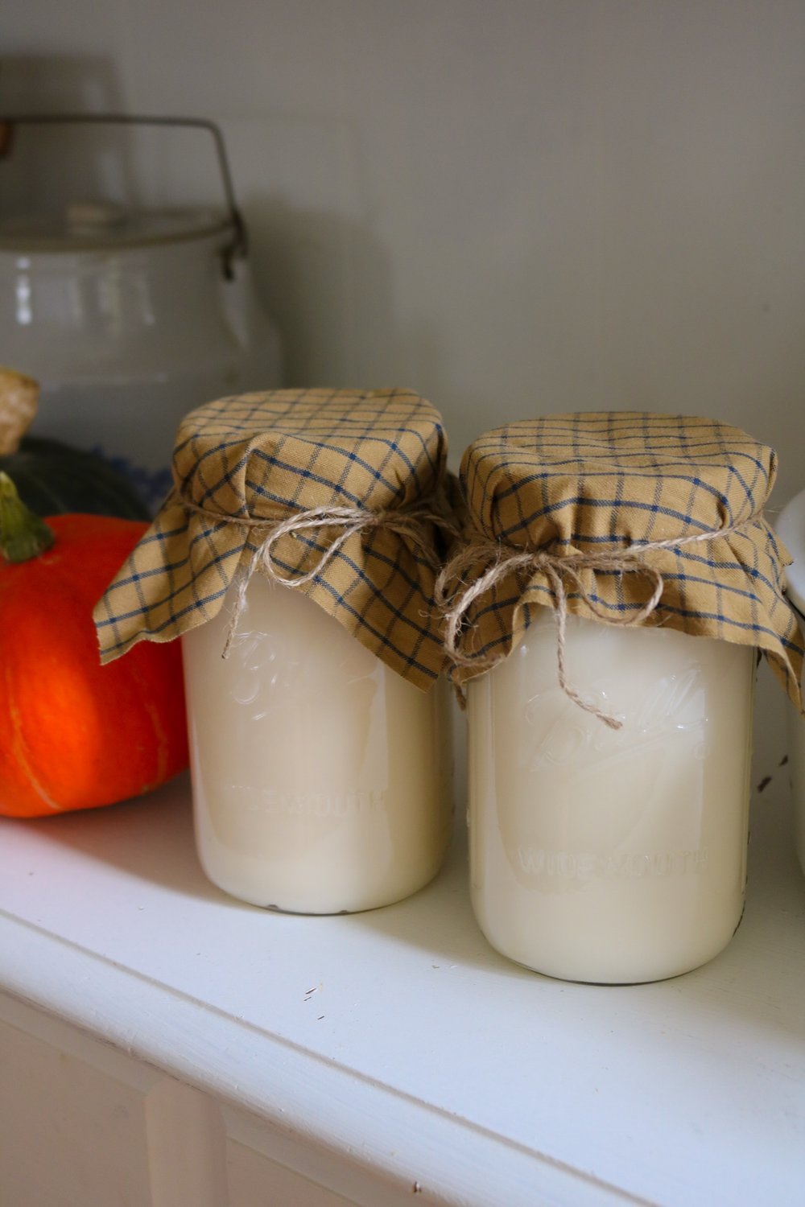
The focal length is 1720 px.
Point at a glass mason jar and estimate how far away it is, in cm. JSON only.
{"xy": [612, 801], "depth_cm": 59.0}
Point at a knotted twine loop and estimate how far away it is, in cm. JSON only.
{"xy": [558, 586], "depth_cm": 55.7}
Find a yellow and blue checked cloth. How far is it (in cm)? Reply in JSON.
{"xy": [282, 487], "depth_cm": 59.8}
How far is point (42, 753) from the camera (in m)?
0.698
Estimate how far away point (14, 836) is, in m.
0.730
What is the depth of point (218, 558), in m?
0.611
